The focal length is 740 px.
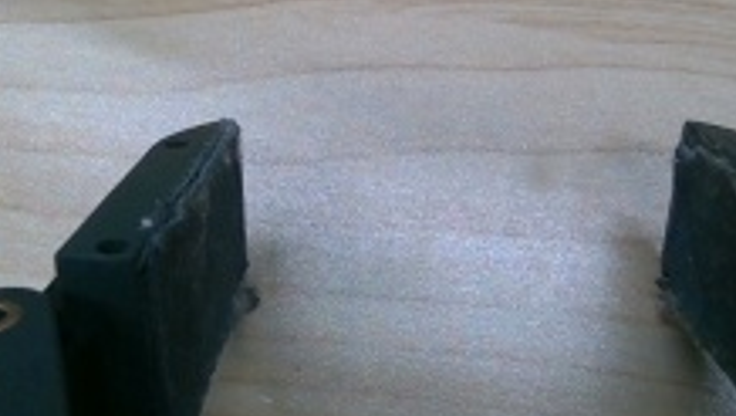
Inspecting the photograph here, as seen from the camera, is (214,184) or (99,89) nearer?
(214,184)

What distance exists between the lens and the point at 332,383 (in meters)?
0.10

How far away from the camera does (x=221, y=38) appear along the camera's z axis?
5.00 inches

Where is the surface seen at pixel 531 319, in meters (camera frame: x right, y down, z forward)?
(0.024, 0.016, 0.106)

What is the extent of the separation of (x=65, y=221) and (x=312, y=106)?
0.04m

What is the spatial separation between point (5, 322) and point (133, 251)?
1.2cm

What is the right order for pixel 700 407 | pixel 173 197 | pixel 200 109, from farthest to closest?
pixel 200 109 > pixel 700 407 > pixel 173 197

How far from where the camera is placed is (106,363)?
0.07 metres

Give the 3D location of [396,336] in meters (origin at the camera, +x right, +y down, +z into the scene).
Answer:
(0.004, 0.018, 0.105)

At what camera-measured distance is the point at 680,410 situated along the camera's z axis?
0.10 metres

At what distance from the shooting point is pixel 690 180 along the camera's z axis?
0.278 ft

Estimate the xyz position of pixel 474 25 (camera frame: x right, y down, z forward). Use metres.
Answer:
(0.019, -0.032, 0.127)

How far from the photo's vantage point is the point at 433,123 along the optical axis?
0.12m

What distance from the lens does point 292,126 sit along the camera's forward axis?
120 millimetres

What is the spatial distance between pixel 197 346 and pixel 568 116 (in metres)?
0.07

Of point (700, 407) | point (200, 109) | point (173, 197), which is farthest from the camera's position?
point (200, 109)

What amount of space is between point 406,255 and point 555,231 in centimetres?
2.3

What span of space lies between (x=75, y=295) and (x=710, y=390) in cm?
8.2

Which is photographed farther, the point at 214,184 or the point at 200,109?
the point at 200,109

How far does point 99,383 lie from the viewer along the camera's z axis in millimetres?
70

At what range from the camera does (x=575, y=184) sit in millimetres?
114

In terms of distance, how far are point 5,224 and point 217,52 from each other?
43mm

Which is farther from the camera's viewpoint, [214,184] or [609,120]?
[609,120]
